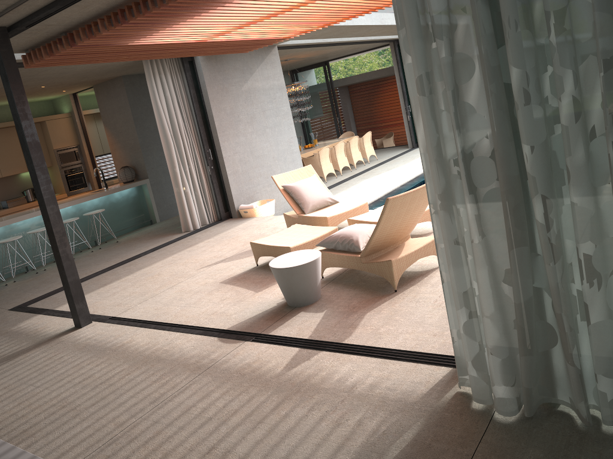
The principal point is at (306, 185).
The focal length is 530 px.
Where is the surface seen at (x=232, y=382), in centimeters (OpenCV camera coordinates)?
(-49, 130, 349)

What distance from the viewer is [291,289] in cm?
454

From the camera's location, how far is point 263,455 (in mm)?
2676

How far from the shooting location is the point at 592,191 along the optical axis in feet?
7.16

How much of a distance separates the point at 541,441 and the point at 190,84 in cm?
782

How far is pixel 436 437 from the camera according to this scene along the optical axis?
2535 millimetres

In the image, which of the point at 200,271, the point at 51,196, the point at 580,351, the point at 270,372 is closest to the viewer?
the point at 580,351

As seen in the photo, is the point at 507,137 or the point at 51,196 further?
the point at 51,196

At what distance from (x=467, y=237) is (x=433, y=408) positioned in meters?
0.92

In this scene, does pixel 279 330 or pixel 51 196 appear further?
pixel 51 196

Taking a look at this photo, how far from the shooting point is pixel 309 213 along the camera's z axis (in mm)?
7033

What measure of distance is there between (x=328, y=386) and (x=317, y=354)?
1.46 ft

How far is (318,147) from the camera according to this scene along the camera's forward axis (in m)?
14.4

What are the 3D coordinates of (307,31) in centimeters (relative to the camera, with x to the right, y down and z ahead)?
(1, -242, 834)

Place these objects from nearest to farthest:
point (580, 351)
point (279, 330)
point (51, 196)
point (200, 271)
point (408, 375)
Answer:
point (580, 351) → point (408, 375) → point (279, 330) → point (51, 196) → point (200, 271)

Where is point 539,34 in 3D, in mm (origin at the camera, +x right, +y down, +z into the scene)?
(984, -637, 2239)

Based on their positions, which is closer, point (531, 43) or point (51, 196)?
point (531, 43)

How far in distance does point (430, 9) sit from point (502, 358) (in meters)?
1.66

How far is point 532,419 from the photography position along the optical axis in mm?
2515

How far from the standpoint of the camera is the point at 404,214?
457 centimetres

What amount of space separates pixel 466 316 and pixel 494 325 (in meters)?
0.16

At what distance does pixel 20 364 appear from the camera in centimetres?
462

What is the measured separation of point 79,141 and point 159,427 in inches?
380
